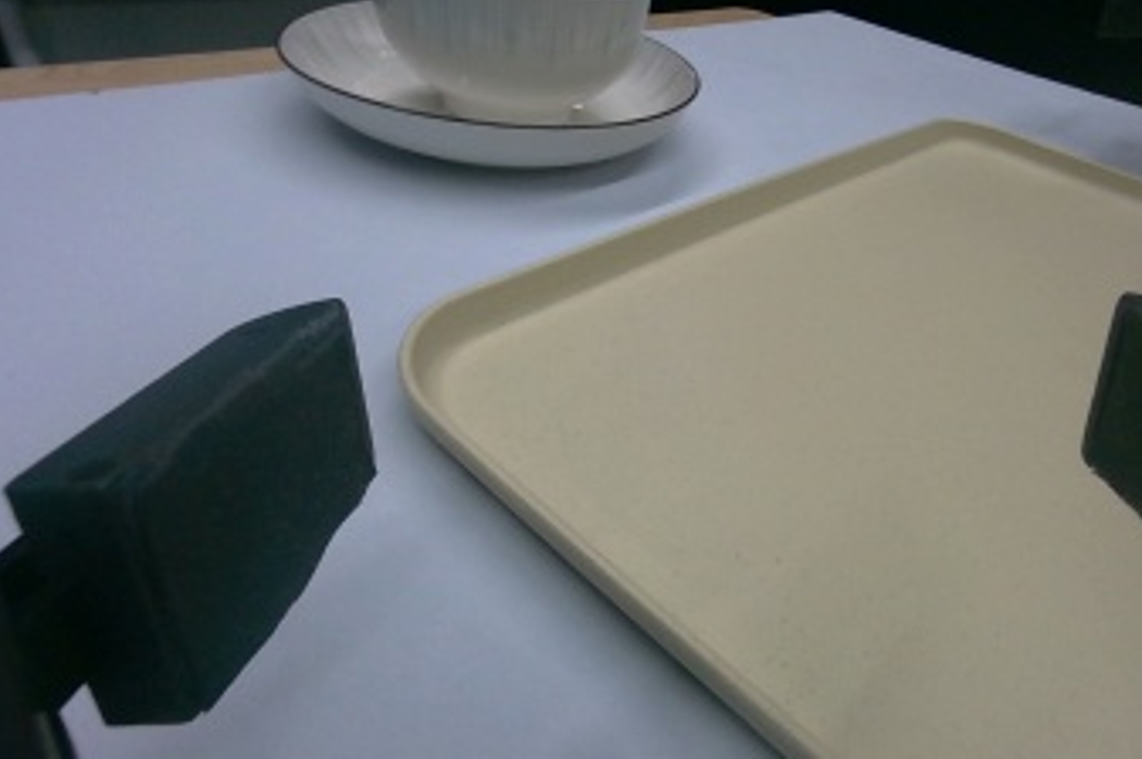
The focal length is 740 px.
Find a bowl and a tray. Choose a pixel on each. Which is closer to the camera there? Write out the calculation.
Bowl: pixel (513, 22), depth ≈ 26.2 cm
Tray: pixel (764, 394), depth ≈ 20.4 cm
Comparison: 20.4 < 26.2
Closer to the camera: tray
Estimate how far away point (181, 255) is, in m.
0.213
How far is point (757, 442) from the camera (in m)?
0.187
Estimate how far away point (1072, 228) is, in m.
0.345
